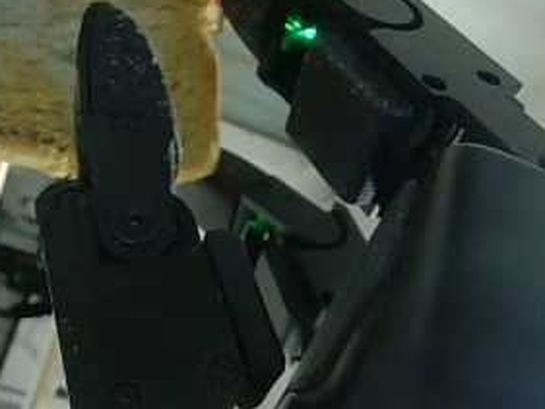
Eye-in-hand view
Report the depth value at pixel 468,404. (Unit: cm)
5.4 cm.
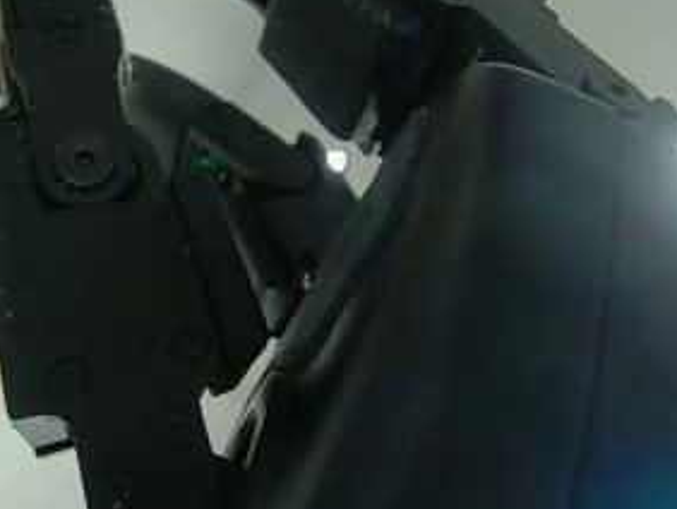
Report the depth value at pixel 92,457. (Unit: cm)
6.9 cm.
